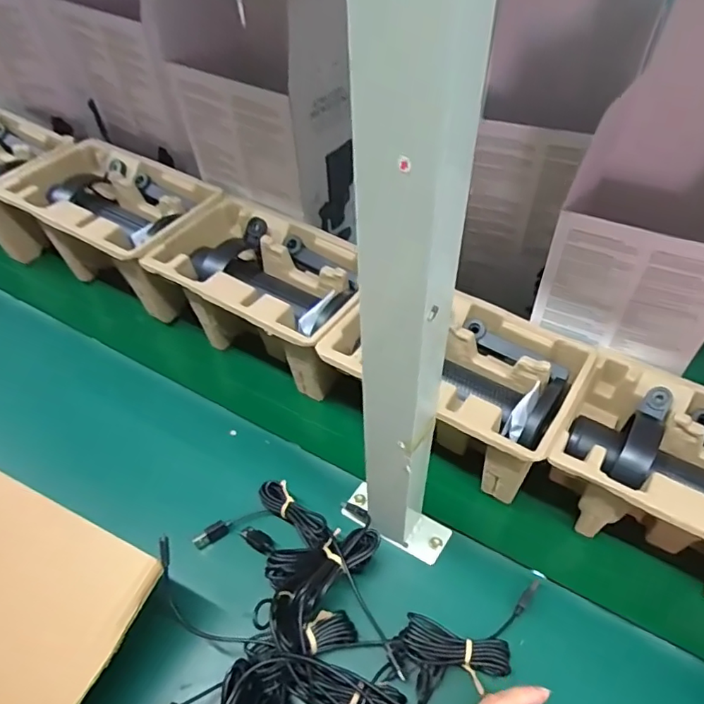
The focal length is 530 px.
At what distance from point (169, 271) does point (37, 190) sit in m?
0.215

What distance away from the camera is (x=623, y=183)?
498 millimetres

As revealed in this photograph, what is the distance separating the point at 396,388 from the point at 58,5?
0.679 m

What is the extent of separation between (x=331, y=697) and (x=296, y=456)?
0.245 meters

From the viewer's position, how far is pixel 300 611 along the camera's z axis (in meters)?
0.376

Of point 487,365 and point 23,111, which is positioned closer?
point 487,365

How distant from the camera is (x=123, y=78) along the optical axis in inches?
28.87

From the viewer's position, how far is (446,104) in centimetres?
20.2

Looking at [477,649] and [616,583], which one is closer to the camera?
[477,649]

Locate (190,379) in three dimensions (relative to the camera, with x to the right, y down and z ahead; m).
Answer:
(-0.193, 0.043, 0.688)

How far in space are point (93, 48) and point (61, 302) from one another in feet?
1.012

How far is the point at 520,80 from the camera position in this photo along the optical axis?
59.3 cm

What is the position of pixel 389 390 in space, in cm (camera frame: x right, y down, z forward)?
(2.5, 2.6, 31.8)

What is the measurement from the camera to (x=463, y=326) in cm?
52.0

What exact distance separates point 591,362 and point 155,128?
59.6 centimetres

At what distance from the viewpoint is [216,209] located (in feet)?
2.120

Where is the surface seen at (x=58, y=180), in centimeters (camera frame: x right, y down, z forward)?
(-33.0, -18.5, 69.9)

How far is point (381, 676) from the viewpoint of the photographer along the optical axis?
388 millimetres

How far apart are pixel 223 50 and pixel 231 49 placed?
0.033 feet

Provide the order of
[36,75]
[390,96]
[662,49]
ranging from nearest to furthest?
[390,96], [662,49], [36,75]

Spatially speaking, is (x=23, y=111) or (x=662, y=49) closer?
(x=662, y=49)

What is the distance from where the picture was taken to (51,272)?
2.541ft

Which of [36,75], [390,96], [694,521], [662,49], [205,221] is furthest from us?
[36,75]
